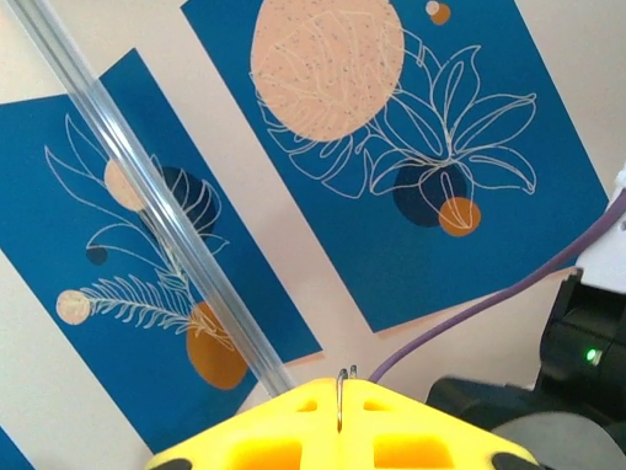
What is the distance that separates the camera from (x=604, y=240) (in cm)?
26.8

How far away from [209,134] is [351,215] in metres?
0.28

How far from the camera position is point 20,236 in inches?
26.75

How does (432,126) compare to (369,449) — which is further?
(432,126)

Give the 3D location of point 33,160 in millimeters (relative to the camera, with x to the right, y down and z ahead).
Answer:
(-420, -112, 741)

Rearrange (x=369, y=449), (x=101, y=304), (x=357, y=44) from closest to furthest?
(x=369, y=449)
(x=357, y=44)
(x=101, y=304)

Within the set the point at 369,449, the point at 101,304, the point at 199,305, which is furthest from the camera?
the point at 199,305

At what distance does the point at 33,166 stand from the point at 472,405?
734mm

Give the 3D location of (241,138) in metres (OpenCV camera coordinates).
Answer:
(-0.116, -0.158, 0.796)

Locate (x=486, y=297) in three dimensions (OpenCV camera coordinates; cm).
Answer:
(26.9, 9.6, 73.9)

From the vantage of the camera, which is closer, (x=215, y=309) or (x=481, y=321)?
(x=481, y=321)

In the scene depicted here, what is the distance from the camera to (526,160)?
644 mm

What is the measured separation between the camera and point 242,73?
0.75 metres

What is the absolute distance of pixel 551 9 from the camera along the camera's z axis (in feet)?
1.86

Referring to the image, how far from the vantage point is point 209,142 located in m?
0.82

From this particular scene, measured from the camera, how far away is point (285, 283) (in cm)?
87.3

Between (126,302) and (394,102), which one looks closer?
(394,102)

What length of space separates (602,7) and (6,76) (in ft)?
2.76

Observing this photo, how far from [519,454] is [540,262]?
2.281 feet

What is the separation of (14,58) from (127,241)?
33.8 cm

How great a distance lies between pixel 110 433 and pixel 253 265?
13.67 inches

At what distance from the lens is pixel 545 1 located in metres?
0.57

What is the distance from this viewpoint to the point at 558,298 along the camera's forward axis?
0.28 m
